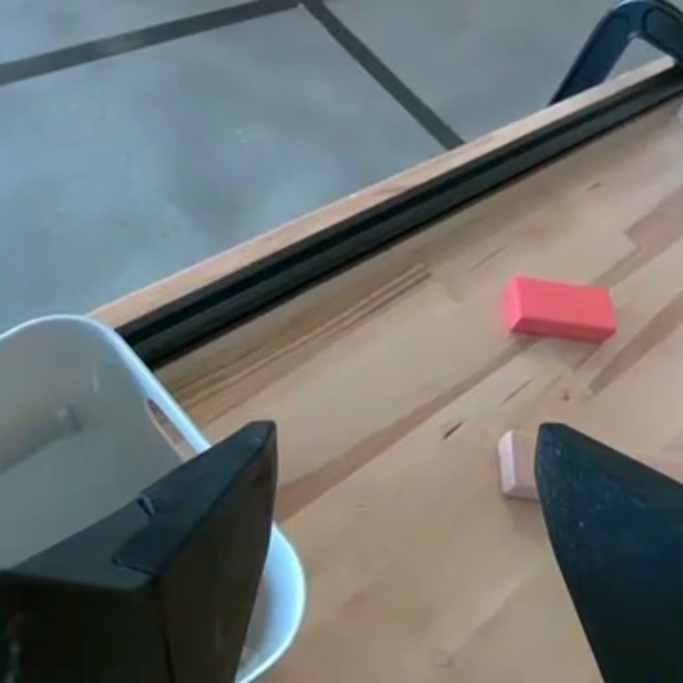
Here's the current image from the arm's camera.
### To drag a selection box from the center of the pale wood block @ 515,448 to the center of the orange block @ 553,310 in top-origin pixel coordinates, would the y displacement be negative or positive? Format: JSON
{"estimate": "negative"}

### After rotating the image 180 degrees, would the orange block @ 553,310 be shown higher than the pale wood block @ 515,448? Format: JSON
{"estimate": "no"}

